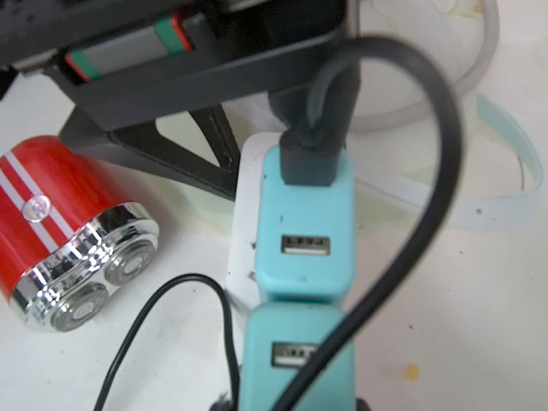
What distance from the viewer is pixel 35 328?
136mm

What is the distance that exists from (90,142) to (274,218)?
57 millimetres

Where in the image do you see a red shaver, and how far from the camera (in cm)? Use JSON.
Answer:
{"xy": [37, 214], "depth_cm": 13.9}

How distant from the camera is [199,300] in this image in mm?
158

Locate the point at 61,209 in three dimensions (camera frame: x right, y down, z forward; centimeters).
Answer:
(-7.8, 0.2, 14.0)

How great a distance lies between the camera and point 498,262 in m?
0.17

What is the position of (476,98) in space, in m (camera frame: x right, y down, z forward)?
(0.111, -0.055, 0.199)

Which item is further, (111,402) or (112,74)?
(111,402)

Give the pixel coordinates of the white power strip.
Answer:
(242, 214)

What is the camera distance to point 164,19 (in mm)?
74

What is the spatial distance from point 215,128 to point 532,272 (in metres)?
0.15

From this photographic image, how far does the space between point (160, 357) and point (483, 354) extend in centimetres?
13.3

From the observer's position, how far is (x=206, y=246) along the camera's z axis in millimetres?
166

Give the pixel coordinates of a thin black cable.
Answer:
(117, 362)

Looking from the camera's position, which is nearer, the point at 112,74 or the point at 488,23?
the point at 112,74

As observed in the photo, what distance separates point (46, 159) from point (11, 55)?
0.234ft

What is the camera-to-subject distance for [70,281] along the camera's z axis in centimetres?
13.4

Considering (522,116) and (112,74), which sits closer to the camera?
(112,74)

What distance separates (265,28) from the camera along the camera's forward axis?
0.08 m

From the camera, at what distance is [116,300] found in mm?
159
